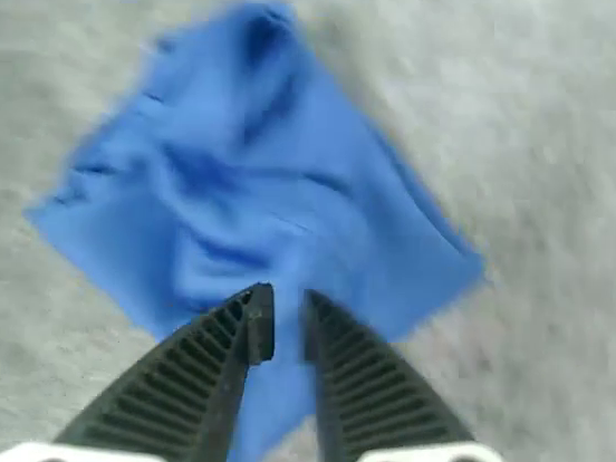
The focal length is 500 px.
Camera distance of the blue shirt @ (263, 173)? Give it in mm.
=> 207 millimeters
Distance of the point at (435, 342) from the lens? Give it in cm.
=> 24.3 centimeters
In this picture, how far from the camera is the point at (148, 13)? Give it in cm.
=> 19.2 centimeters
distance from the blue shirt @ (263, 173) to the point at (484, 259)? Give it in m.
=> 0.110 meters
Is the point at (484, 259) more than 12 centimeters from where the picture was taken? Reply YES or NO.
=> YES
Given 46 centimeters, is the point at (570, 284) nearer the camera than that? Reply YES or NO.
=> YES
